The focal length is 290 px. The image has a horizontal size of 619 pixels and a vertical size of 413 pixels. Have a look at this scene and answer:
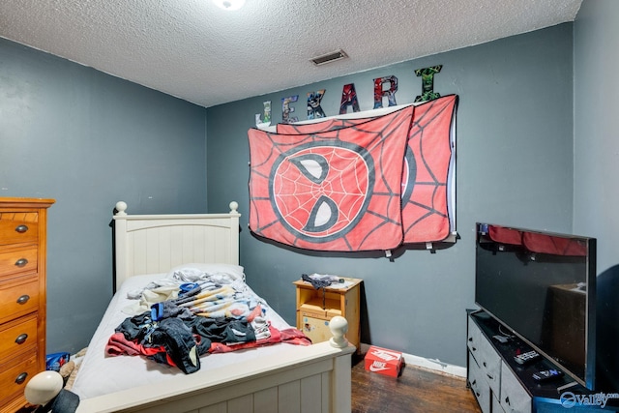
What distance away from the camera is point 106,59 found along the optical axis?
228 centimetres

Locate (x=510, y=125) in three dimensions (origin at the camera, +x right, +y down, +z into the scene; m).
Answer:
(1.38, -0.56, 2.01)

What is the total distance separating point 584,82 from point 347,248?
1.85 m

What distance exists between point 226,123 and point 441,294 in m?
2.73

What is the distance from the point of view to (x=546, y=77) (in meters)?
1.90

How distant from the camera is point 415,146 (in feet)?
7.40

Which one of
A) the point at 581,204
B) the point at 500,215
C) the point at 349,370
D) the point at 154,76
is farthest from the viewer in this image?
the point at 154,76

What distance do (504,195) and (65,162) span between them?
3278mm

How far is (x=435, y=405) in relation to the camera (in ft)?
5.99

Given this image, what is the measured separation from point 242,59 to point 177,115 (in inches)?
47.9

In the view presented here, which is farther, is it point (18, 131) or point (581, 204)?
point (18, 131)

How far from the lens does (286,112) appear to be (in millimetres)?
2889

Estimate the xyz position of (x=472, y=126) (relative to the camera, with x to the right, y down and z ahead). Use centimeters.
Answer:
(119, -58, 212)

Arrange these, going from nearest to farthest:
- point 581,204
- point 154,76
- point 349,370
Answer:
point 349,370 → point 581,204 → point 154,76

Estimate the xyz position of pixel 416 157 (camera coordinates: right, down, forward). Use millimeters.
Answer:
(825, -381, 2254)

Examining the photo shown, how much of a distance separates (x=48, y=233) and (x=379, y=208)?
253 centimetres

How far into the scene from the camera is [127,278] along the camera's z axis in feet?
8.17

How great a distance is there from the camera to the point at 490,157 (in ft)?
6.79

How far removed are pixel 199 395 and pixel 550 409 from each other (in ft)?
4.26

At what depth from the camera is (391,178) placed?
2324mm

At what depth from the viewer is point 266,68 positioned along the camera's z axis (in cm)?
245

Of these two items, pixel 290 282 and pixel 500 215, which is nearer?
pixel 500 215

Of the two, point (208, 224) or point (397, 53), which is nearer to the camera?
point (397, 53)
